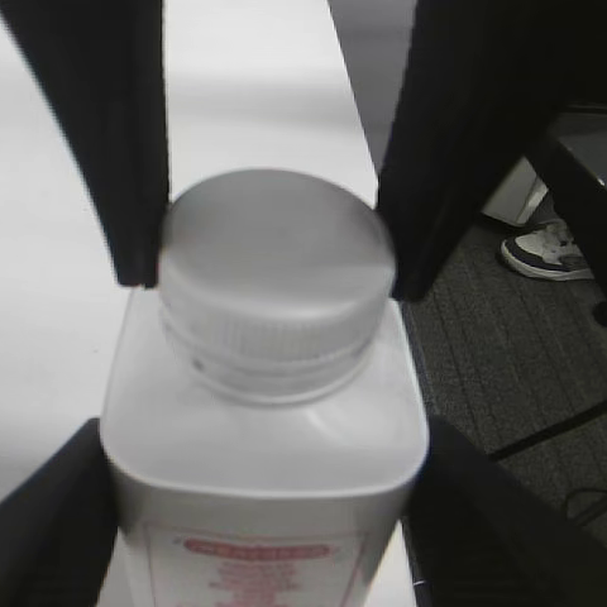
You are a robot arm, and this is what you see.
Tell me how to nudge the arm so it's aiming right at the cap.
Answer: 0.1 cm right; 4.4 cm up
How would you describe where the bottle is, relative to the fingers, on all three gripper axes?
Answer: 0.1 cm left; 1.9 cm up; 1.6 cm back
